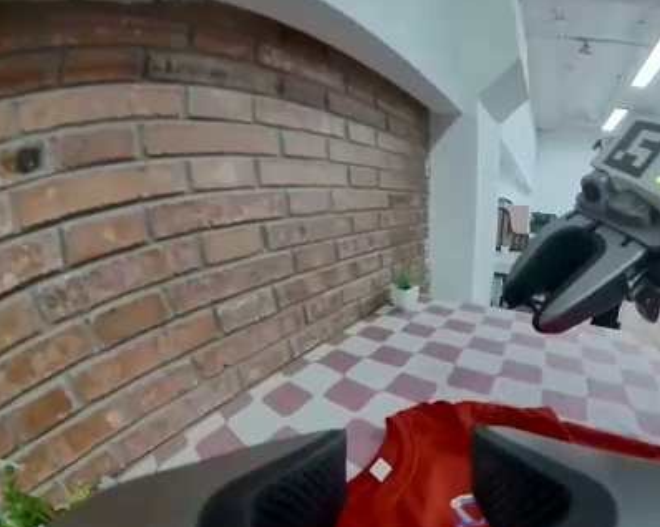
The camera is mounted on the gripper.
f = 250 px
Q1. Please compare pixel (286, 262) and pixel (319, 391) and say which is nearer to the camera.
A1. pixel (319, 391)

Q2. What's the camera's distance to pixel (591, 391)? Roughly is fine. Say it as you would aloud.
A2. twenty-four centimetres

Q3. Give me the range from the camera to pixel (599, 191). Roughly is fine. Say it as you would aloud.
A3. twelve centimetres

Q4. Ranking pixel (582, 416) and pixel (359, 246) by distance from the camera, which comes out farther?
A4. pixel (359, 246)

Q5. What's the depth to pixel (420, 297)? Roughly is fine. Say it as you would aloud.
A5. eighty centimetres

